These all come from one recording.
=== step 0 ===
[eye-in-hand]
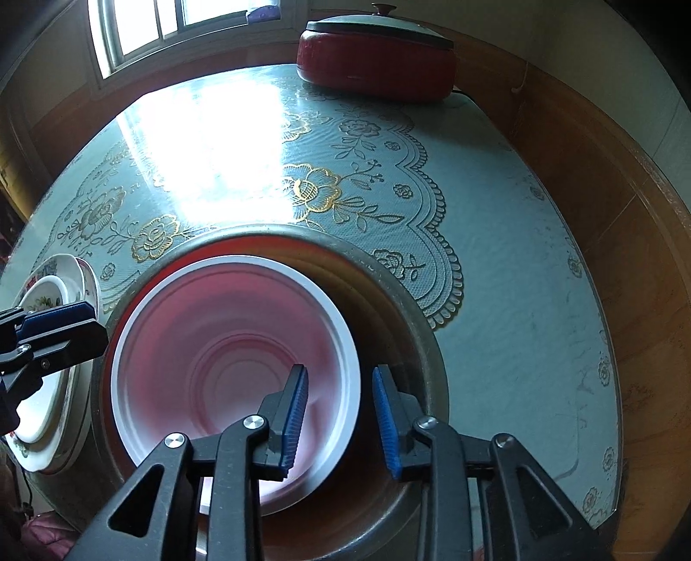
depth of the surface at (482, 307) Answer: approx. 18.6 centimetres
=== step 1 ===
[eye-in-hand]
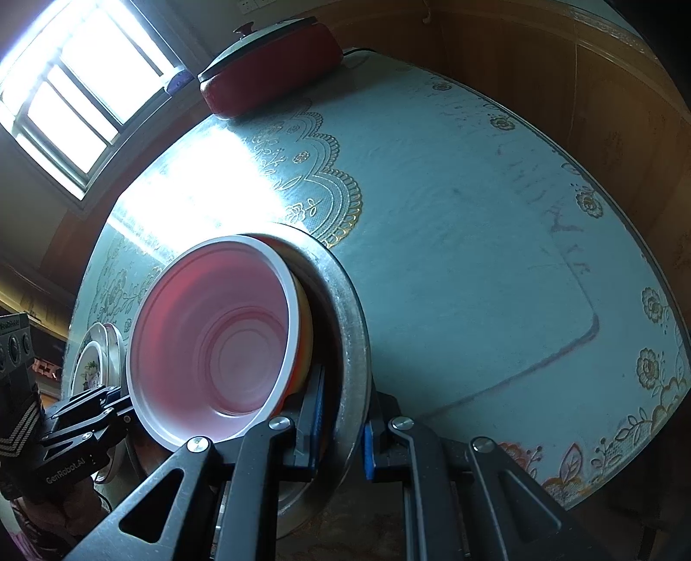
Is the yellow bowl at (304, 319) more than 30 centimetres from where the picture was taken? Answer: no
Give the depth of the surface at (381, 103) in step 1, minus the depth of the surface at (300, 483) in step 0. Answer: 19.0 centimetres
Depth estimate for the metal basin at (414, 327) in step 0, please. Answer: approx. 11.3 centimetres
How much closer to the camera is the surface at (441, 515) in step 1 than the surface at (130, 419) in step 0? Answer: 4.2 centimetres
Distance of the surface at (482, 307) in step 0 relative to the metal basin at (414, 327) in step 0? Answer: approx. 10.6 centimetres
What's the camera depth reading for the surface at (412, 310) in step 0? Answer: approx. 11.7 centimetres
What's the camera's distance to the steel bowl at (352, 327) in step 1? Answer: approx. 10.1 centimetres
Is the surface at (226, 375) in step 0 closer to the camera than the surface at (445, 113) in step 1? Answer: yes
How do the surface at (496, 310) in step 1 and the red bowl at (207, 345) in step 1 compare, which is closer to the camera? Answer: the surface at (496, 310) in step 1
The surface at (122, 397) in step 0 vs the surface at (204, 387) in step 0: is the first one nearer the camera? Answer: yes
